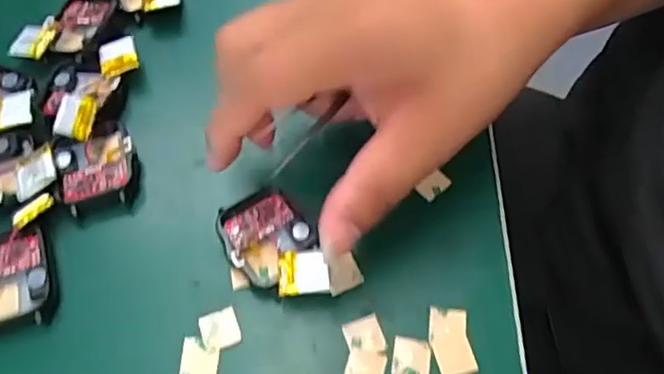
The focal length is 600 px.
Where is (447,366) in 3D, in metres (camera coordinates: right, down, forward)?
(0.047, 0.073, 0.249)

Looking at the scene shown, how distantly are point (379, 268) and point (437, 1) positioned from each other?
117 millimetres

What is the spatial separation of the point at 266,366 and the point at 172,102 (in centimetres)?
15.3

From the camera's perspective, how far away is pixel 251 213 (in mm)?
275

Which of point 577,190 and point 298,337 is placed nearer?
point 298,337

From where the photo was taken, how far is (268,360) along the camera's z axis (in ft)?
0.823

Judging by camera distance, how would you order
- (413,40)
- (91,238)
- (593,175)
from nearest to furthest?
(413,40) → (91,238) → (593,175)

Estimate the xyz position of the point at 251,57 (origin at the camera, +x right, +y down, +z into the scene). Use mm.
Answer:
(-31, -51, 235)

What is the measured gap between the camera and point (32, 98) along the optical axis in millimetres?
301

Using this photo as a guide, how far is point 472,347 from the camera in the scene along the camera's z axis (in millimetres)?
254

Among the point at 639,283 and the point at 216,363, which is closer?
the point at 216,363

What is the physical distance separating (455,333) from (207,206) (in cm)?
13.1

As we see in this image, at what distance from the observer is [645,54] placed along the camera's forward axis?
0.384 meters

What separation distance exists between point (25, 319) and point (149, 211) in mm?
69

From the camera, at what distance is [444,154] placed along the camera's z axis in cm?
23.9

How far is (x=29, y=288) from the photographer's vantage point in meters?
0.259

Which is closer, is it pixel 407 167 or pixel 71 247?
pixel 407 167

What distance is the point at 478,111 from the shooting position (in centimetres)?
23.9

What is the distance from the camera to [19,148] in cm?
29.6

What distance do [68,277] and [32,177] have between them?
0.049 meters

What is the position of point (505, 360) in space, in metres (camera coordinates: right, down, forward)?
(0.071, 0.071, 0.251)

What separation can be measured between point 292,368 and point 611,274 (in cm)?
17.2

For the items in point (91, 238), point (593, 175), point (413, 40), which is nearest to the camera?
point (413, 40)
